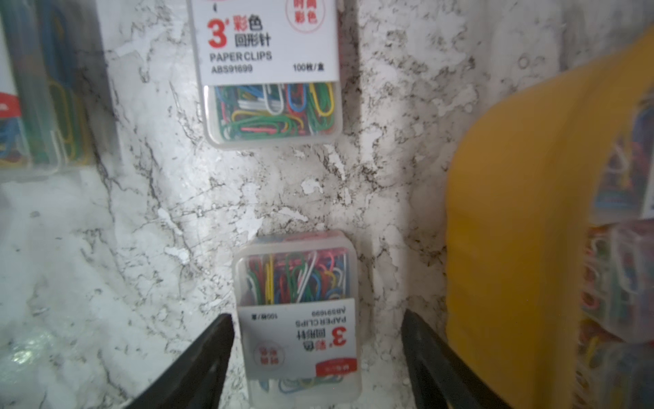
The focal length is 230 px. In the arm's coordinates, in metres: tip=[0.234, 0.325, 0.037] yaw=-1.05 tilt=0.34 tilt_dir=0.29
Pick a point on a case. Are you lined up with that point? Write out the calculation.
Case: at (294, 276)
Where the gripper would land: (320, 329)
Offset right in the image: about -0.010 m
Offset up in the image: about 0.022 m
Image right, in the arm's axes = (cos(yaw), sin(yaw)) = (cos(-1.05), sin(-1.05)) = (0.498, -0.867)
Image up, in the arm's axes = (-sin(yaw), cos(yaw)) = (0.867, 0.498)
Move = offset right * image right + offset up * image up = -0.010 * (0.498, -0.867) + 0.022 * (0.867, 0.498) = (0.014, 0.020) m
Target = tip + move = (0.234, 0.325) + (0.014, 0.020) = (0.248, 0.345) m
Length of the move = sqrt(0.014^2 + 0.020^2) = 0.024 m
Lined up (within 0.02 m)? 0.024 >= 0.02, so no
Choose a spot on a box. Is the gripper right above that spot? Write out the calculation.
Box: at (513, 212)
Where the gripper would land: (320, 329)
Offset right in the image: about 0.053 m
Offset up in the image: about 0.050 m
Image right, in the arm's axes = (cos(yaw), sin(yaw)) = (cos(-1.05), sin(-1.05)) = (0.498, -0.867)
Image up, in the arm's axes = (-sin(yaw), cos(yaw)) = (0.867, 0.498)
Move = offset right * image right + offset up * image up = 0.053 * (0.498, -0.867) + 0.050 * (0.867, 0.498) = (0.070, -0.021) m
Target = tip + move = (0.234, 0.325) + (0.070, -0.021) = (0.304, 0.304) m
Length of the move = sqrt(0.070^2 + (-0.021)^2) = 0.073 m
Lined up (within 0.02 m)? 0.073 >= 0.02, so no
